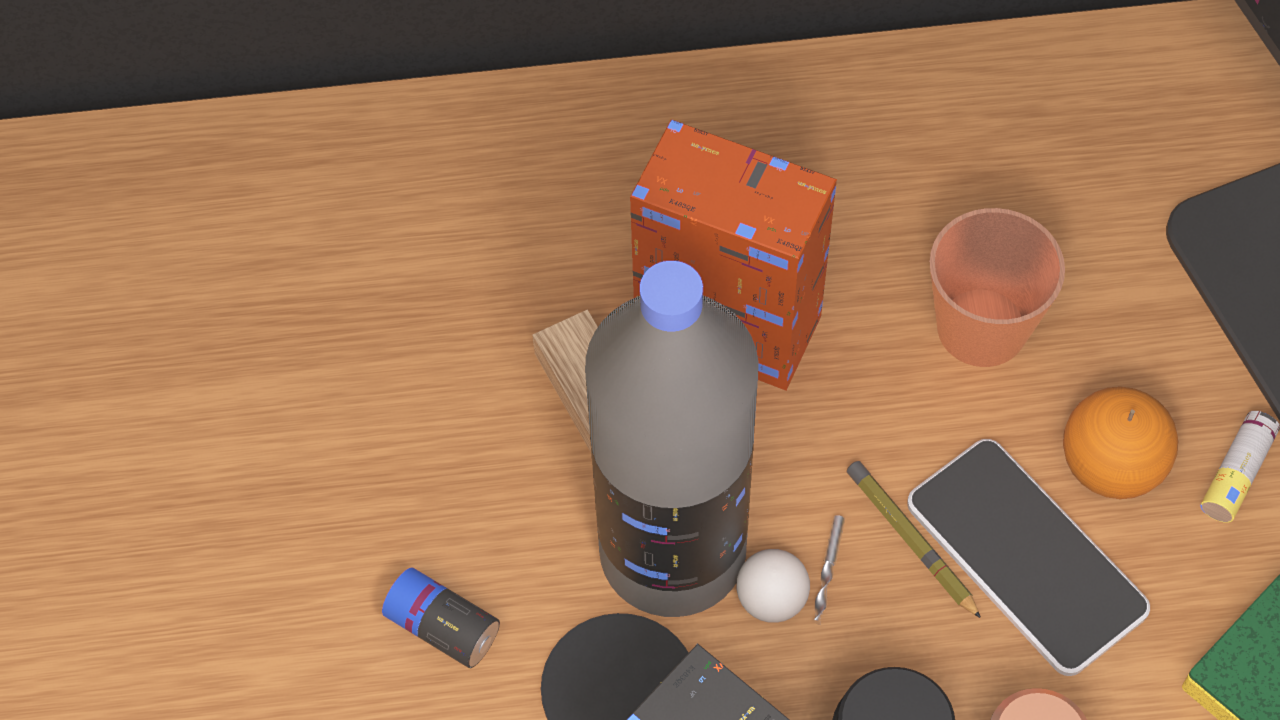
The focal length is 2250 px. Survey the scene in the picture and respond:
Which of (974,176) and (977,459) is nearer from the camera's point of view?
(977,459)

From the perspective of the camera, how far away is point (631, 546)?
124.7 cm

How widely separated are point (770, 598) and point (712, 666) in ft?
0.548

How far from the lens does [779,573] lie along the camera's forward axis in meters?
1.288

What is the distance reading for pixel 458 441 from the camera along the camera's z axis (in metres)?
1.379

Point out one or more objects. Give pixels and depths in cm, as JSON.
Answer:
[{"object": "bottle", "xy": [672, 443], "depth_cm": 111.8}, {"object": "box", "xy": [739, 236], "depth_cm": 125.8}]

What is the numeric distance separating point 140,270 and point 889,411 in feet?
1.593

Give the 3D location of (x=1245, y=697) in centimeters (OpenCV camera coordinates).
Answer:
(34.1, 19.0, 126.6)

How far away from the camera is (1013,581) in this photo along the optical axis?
132.1cm

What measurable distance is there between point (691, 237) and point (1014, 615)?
11.45 inches

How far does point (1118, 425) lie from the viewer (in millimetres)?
1309

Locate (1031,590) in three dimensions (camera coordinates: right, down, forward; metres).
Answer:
(0.230, 0.135, 1.318)

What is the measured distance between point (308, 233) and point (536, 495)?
0.241 meters

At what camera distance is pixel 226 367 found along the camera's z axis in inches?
55.35

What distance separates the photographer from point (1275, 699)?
1.265 meters

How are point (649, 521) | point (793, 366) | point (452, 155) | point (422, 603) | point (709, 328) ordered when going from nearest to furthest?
point (709, 328), point (649, 521), point (422, 603), point (793, 366), point (452, 155)

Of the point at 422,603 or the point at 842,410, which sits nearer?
the point at 422,603

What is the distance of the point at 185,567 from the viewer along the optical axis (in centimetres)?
134.2
